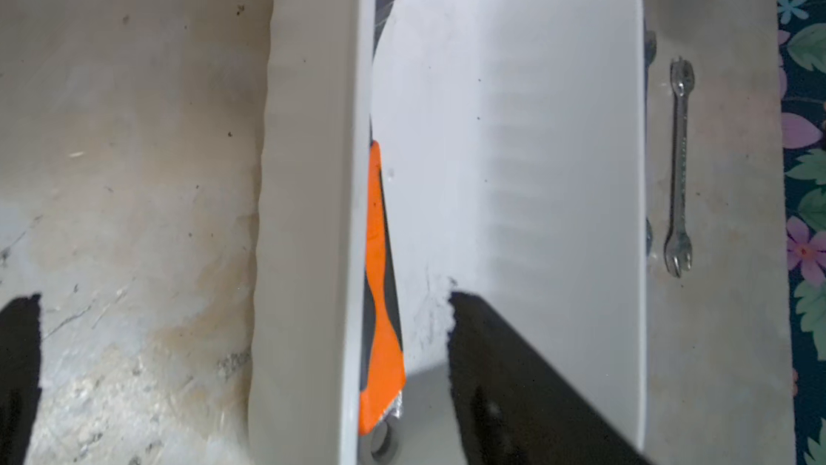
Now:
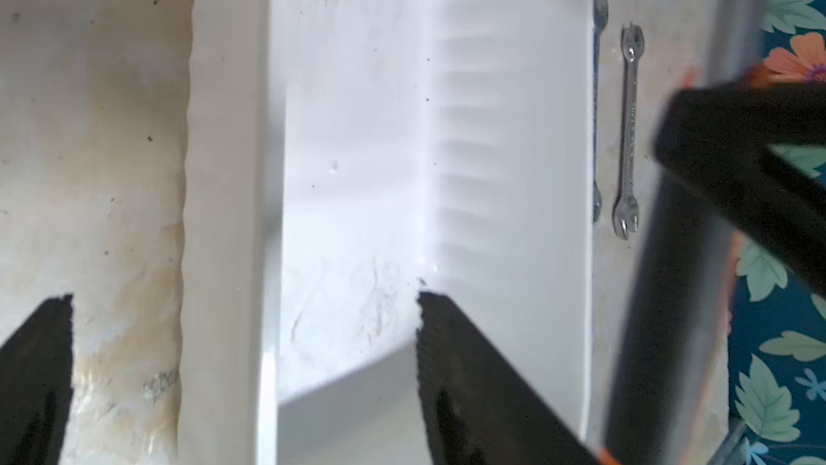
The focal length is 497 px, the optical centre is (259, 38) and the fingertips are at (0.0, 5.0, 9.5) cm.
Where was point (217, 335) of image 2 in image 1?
[296, 317]
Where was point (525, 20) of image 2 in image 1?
[574, 46]
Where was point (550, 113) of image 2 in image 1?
[599, 133]
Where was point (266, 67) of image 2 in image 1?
[354, 67]
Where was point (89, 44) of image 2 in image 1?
[183, 47]
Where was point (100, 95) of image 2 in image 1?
[190, 92]
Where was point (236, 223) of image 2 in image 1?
[320, 211]
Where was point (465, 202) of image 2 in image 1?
[514, 219]
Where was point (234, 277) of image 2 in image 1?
[317, 261]
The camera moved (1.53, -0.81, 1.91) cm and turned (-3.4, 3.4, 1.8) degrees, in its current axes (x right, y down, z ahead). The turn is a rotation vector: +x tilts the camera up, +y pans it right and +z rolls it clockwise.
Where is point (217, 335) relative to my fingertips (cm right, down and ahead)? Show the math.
Match in image 1: (296, 317)
Lens distortion: small
Without the rotation = (296, 317) rotated by (3.4, -3.4, -1.8) degrees = (274, 278)
Disparity in x = 274 - 217 = 57 px
Pixels from centre = 274 - 259 = 15 px
Depth = (focal length * move right - pixels from centre * move ahead) / disparity = (497 * 1.53 - 15 * 1.91) / 57 = (760.41 - 28.65) / 57 = 731.76 / 57 = 12.8 cm
Right of the camera ~ -1.1 cm
Down from the camera ~ 7.2 cm
From the fingertips = (right, down, depth) - fingertips = (-1.1, 7.2, 12.8) - (0.0, 5.0, 9.5) = (-1.1, 2.2, 3.3) cm
Between the fingers? no
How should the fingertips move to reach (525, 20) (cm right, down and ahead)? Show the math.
Match in image 1: (574, 46)
Lens distortion: small, but non-square pixels can throw off triangulation
Depth by eye ~ 20.4 cm
Right of the camera = (x - centre x) * depth / focal length = (525 - 259) * 20.4 / 497 = 10.9 cm
Down from the camera = (y - centre y) * depth / focal length = (20 - 38) * 20.4 / 497 = -0.7 cm
From the fingertips = (right, down, depth) - fingertips = (10.9, -0.7, 20.4) - (0.0, 5.0, 9.5) = (10.9, -5.7, 10.9) cm
Between the fingers? no
